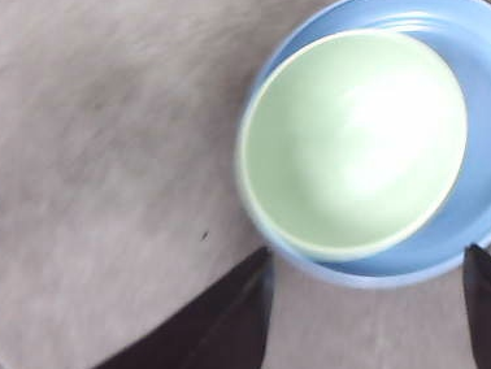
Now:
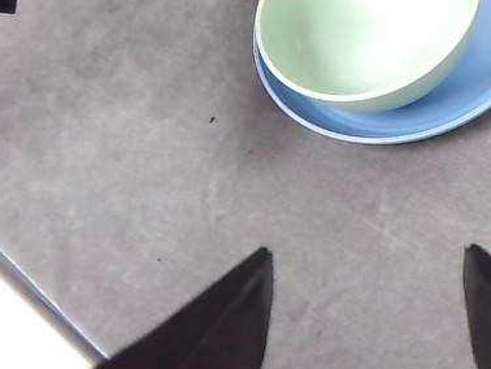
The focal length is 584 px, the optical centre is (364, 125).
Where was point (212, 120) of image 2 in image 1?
[205, 235]
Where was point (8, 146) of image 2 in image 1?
[5, 259]
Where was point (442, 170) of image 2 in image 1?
[438, 302]
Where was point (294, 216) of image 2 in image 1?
[292, 348]
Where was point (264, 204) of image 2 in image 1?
hidden
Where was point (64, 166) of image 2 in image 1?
[62, 285]
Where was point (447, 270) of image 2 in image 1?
out of view
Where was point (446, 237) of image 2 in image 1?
out of view
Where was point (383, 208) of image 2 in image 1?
[381, 343]
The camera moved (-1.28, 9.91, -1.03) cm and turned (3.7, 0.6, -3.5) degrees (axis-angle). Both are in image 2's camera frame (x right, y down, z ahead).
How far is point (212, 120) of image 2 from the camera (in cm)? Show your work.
Same point in image 1: (205, 235)
Lens distortion: small
Corrected for the turn = (205, 235) rotated by (-3.7, -0.6, 3.5) degrees = (188, 265)
Disparity in y = 265 − 120 = 145 px
Pixels from centre = 265 − 125 = 140 px
Depth = (focal length × move down − pixels from centre × move ahead) / disparity = (584 × 9.91 − 140 × (-1.03)) / 145 = (5787.44 − (-144.2)) / 145 = 5931.64 / 145 = 40.9 cm
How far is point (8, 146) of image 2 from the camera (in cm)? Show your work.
Same point in image 1: (5, 259)
Lens distortion: small
Corrected for the turn = (5, 259) rotated by (-3.7, -0.6, 3.5) degrees = (-18, 277)
Disparity in y = 277 − 146 = 131 px
Pixels from centre = 277 − 125 = 152 px
Depth = (focal length × move down − pixels from centre × move ahead) / disparity = (584 × 9.91 − 152 × (-1.03)) / 131 = (5787.44 − (-156.56)) / 131 = 5944 / 131 = 45.4 cm
